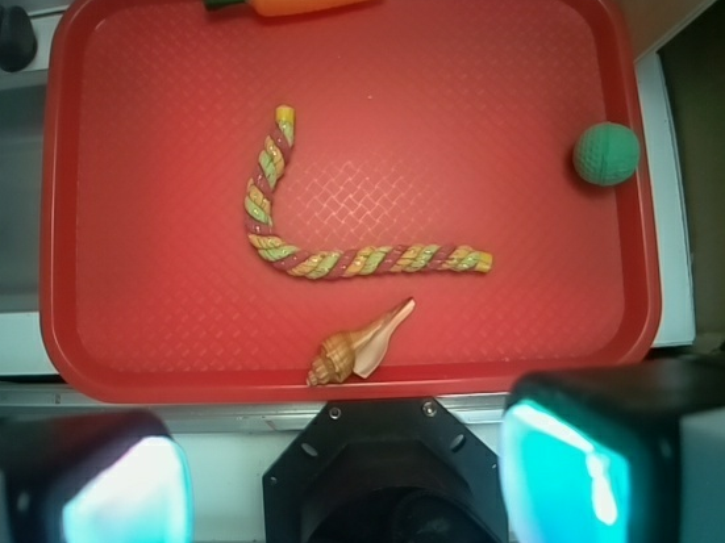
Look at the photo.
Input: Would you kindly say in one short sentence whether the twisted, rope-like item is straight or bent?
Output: The twisted, rope-like item is bent.
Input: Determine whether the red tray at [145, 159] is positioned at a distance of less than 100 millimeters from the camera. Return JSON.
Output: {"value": false}
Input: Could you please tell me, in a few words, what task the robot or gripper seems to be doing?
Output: Picking up objects from a tray
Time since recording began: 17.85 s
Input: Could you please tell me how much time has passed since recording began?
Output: 17.85 s
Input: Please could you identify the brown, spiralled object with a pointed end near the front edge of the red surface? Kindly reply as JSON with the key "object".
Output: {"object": "seashell"}
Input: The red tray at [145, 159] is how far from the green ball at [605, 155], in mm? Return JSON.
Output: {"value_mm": 322}
